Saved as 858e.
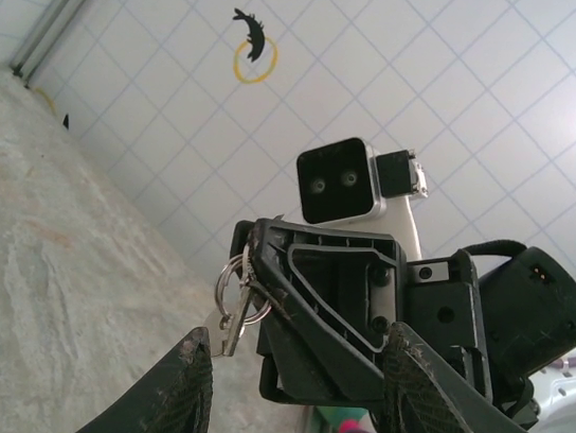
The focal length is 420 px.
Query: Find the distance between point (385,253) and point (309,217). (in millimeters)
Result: roughly 58 millimetres
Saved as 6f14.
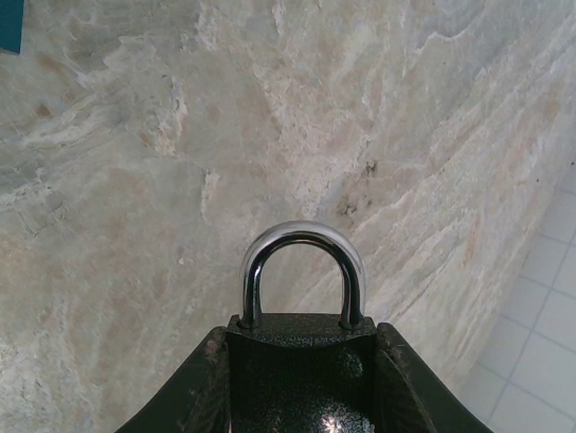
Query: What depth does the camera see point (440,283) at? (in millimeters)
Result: roughly 408 millimetres
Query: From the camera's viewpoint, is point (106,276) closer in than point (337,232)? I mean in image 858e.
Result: no
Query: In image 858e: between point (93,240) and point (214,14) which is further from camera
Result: point (214,14)
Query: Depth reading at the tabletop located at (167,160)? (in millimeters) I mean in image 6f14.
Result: roughly 190 millimetres
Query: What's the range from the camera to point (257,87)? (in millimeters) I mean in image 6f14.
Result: roughly 208 millimetres
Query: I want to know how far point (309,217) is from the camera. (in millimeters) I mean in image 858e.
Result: roughly 223 millimetres
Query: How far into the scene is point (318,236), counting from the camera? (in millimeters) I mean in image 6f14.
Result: roughly 93 millimetres
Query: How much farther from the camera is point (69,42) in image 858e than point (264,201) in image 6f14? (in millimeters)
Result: 484 millimetres
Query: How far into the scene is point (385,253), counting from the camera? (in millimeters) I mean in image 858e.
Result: roughly 176 millimetres
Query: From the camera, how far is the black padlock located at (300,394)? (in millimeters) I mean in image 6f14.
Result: roughly 90 millimetres
